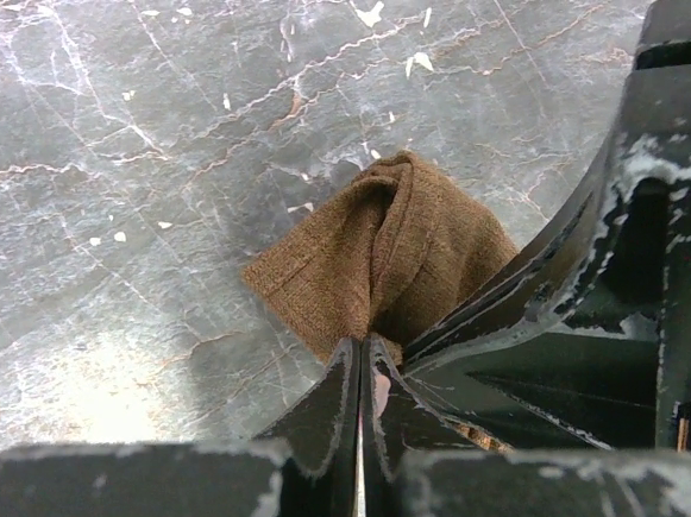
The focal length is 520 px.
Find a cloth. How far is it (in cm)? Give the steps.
Pixel: (400, 246)
Endpoints: (300, 337), (457, 188)
Apparent span = √((457 − 300)² + (337 − 188)²) = 216 px
Physical span ≈ 6.7 cm
Distance from the camera = focal length × physical span / apparent span = 520 × 6.7 / 216 = 16.1 cm
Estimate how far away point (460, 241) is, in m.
0.163
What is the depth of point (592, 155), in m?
0.214
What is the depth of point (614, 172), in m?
0.063
